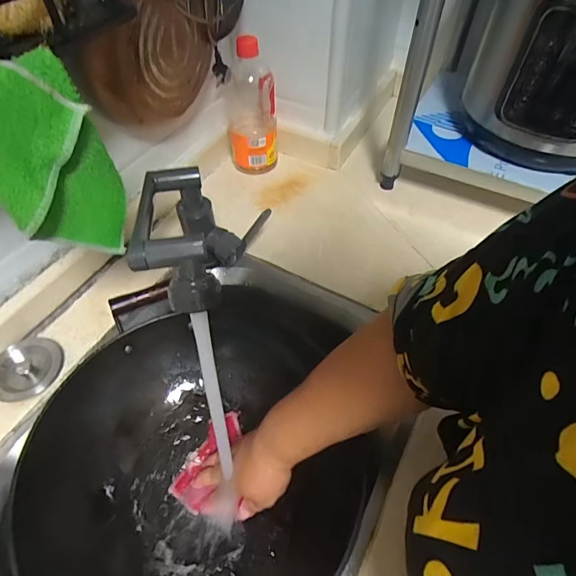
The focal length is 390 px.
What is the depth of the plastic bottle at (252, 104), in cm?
69.5
